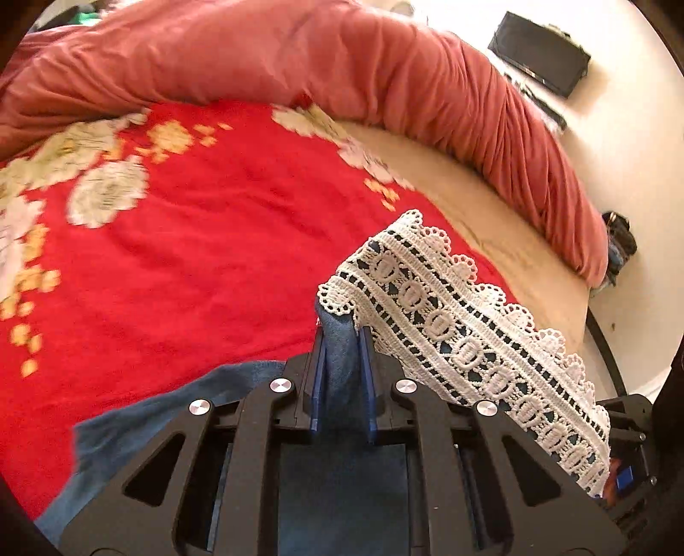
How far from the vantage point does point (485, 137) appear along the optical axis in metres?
0.473

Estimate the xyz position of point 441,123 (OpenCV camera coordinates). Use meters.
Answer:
(0.224, -0.336, 0.491)

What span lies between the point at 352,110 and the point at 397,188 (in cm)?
26.1

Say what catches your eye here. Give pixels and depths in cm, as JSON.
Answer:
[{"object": "blue pants", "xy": [338, 342], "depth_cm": 11.3}, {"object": "red floral blanket", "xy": [205, 240], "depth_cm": 20.9}]

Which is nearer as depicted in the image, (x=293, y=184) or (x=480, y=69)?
(x=293, y=184)

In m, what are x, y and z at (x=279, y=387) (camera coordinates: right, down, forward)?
(-0.019, 0.036, 0.076)

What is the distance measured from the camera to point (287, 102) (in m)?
0.402

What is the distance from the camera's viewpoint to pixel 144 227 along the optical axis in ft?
0.619

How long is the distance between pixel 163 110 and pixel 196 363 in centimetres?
38.2

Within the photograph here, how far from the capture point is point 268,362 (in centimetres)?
15.8

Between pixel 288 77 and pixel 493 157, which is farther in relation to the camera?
pixel 493 157

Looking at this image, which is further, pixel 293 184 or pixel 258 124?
pixel 258 124

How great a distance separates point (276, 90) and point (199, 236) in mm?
334

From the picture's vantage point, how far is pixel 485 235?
15.50 inches

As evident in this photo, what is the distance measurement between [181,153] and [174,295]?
0.648 ft

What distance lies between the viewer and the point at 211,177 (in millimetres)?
254

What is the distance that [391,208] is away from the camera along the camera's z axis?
1.009ft

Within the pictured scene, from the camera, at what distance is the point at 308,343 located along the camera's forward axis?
0.188 m
